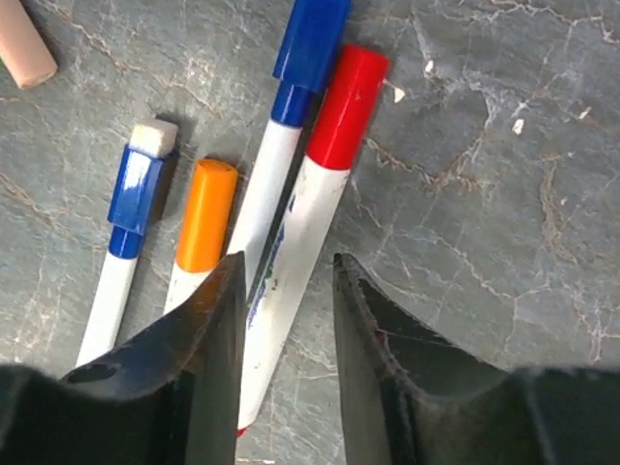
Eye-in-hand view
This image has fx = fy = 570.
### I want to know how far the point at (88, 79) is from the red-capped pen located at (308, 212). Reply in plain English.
Between the point at (88, 79) and the red-capped pen located at (308, 212), the distance is 0.073 m.

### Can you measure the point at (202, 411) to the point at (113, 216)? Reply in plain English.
A straight line from the point at (202, 411) to the point at (113, 216) would be 0.093 m long.

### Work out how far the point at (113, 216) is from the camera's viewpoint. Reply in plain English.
In this image, the depth of the point at (113, 216) is roughly 0.155 m.

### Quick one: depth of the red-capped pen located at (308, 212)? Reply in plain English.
In camera coordinates, the red-capped pen located at (308, 212) has a depth of 0.150 m.

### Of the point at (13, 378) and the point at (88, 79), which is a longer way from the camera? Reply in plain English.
Out of the point at (13, 378) and the point at (88, 79), the one further from the camera is the point at (88, 79).

